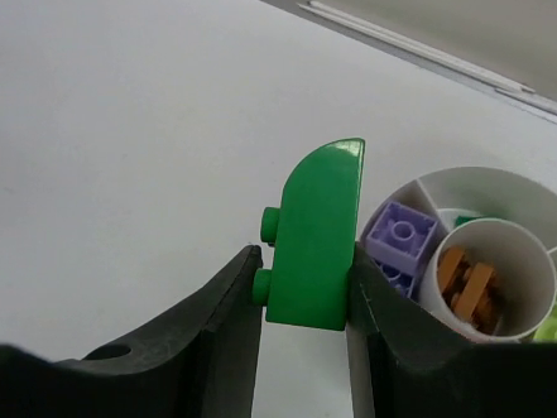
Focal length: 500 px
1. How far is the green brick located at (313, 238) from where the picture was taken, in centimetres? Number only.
12.1
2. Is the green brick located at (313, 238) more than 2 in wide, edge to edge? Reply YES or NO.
NO
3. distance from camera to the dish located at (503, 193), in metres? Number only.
0.305
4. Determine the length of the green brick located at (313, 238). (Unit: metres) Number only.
0.043
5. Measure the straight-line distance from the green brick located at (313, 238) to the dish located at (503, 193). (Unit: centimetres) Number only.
21.6
